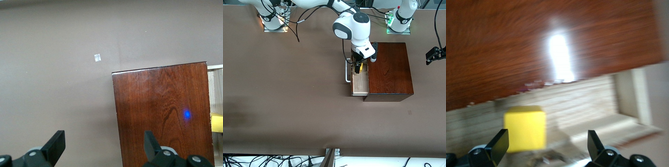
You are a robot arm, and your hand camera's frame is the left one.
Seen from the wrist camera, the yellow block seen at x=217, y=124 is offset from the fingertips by three hundred thirty millimetres to the right.
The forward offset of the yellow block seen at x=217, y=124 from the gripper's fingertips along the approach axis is two hundred forty-two millimetres.
